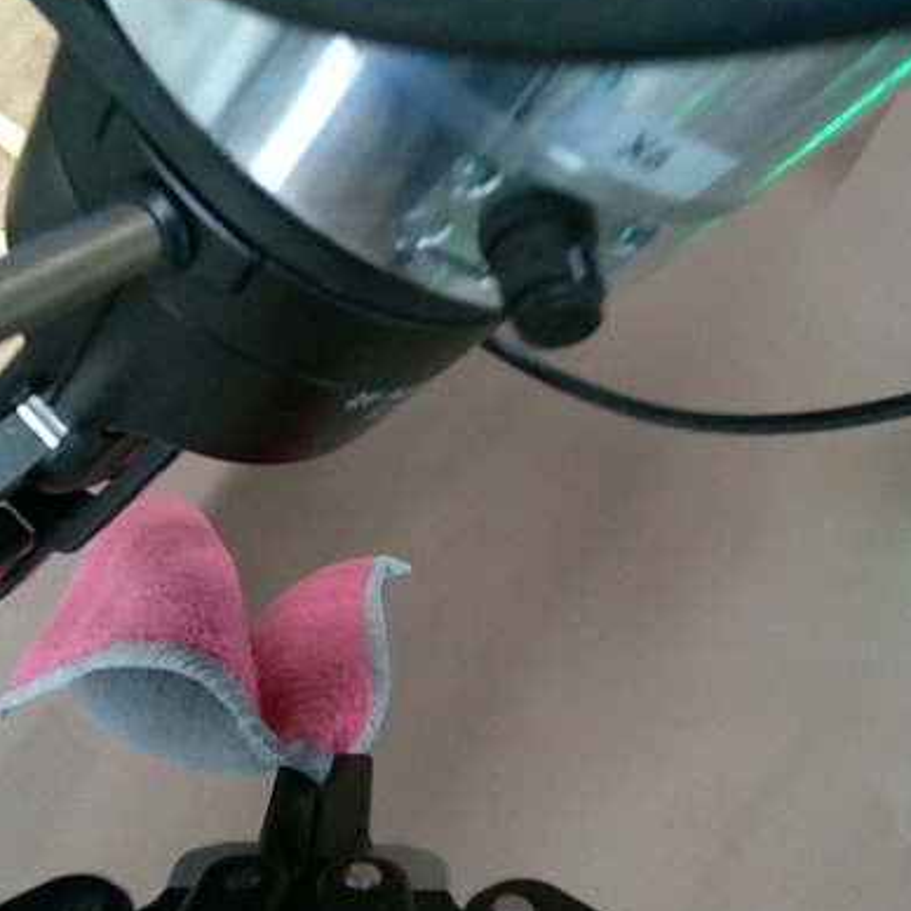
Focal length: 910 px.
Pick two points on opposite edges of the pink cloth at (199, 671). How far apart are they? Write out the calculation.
Physical span ≈ 4.3 cm
Endpoints: (178, 761), (227, 556)
Apparent span = √((227 − 178)² + (761 − 556)²) = 211 px
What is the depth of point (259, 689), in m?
0.169
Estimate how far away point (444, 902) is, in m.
0.121
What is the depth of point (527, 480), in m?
0.596
